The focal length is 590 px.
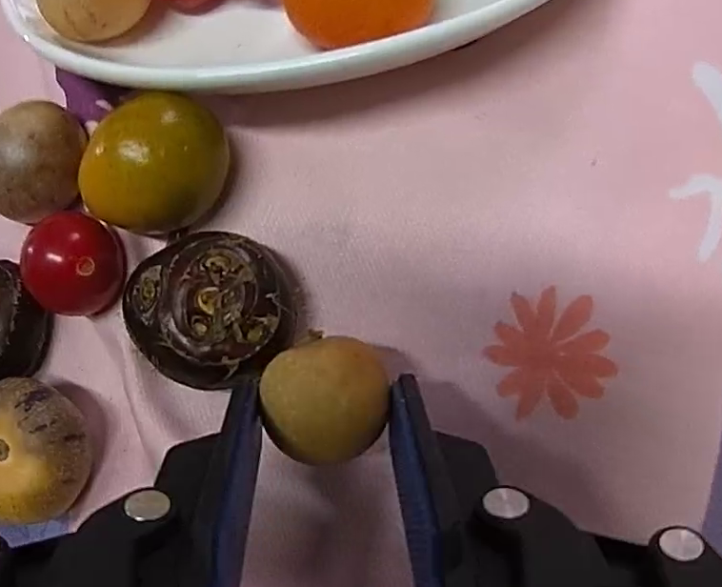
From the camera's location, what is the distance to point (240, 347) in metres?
0.137

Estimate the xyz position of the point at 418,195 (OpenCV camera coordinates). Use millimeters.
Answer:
(16, -26, 158)

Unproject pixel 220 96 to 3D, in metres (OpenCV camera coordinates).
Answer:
(-0.045, -0.062, 0.176)

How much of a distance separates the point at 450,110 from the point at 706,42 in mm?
95

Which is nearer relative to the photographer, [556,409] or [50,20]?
[556,409]

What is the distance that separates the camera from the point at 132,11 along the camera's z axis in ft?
0.534

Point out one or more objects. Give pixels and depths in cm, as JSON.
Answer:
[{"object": "dark chestnut", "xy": [209, 308], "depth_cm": 13.8}, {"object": "small yellow-green fruit", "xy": [325, 401], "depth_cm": 12.3}, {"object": "red tomato", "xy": [72, 260], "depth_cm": 14.0}, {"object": "pink patterned cloth", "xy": [623, 215], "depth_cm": 14.7}, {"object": "yellow-green tomato", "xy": [153, 163], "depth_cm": 13.7}]

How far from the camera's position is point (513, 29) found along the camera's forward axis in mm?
170

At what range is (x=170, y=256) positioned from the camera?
14.1cm

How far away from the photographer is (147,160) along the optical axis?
0.137m

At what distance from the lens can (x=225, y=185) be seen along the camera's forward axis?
0.167 m

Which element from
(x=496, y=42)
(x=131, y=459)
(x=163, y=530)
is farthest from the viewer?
(x=496, y=42)

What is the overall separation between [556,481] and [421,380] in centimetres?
4.2

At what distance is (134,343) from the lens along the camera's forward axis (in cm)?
14.0

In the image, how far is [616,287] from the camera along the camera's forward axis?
14.2 centimetres

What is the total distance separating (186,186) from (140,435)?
0.068 meters

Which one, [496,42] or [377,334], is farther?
[496,42]

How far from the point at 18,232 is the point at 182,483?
0.136m
